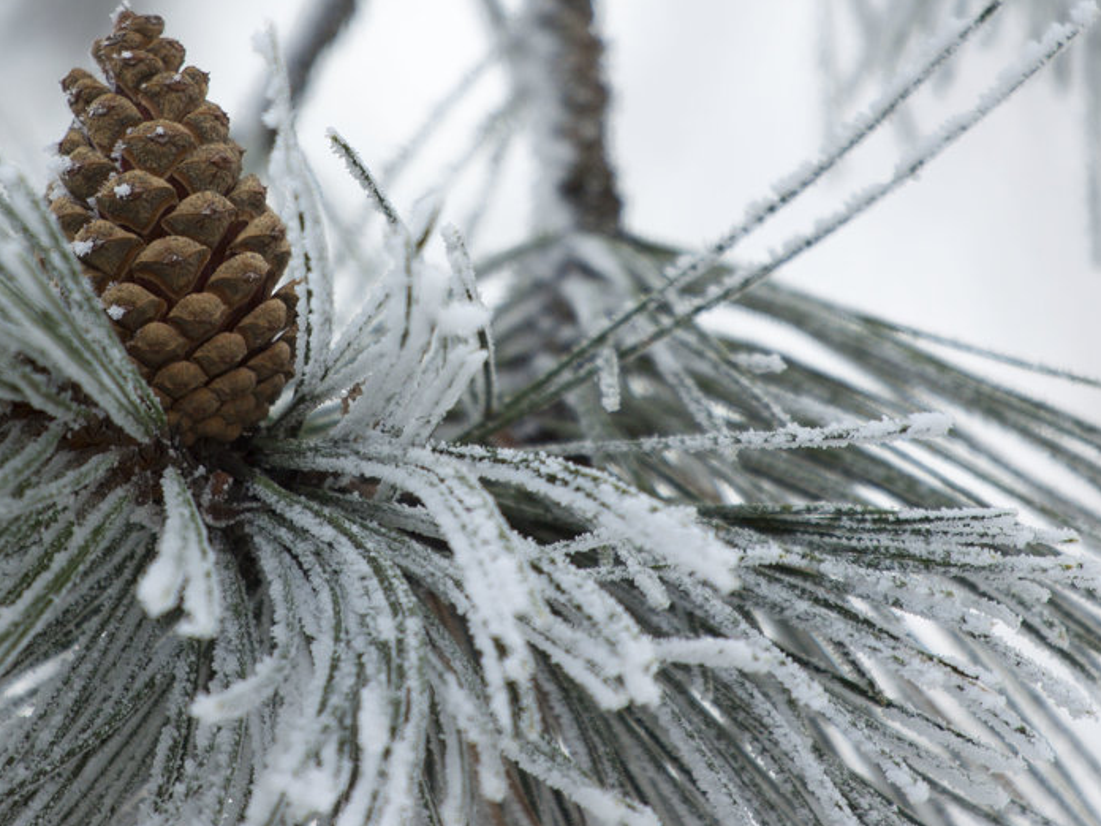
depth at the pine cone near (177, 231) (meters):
0.282
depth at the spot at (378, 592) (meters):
0.250
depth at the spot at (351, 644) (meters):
0.247
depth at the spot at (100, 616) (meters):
0.269
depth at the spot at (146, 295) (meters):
0.279
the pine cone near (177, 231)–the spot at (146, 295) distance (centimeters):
1.0
